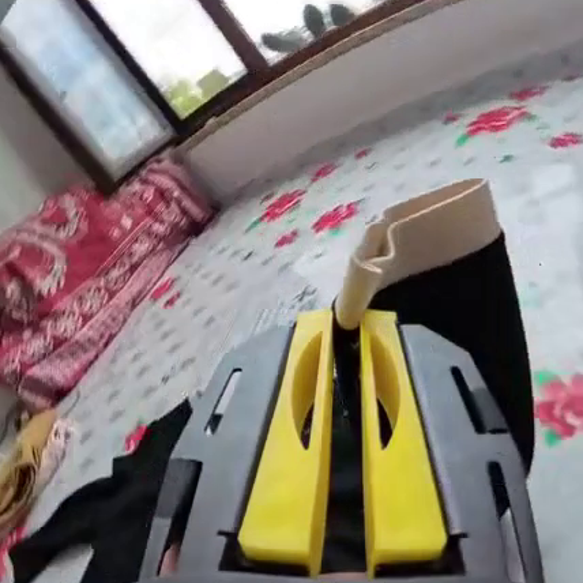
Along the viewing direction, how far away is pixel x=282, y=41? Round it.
139 centimeters.
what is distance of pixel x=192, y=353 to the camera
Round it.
78 centimeters.
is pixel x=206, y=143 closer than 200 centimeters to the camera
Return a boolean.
True
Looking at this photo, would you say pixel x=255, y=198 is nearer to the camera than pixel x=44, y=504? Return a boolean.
False
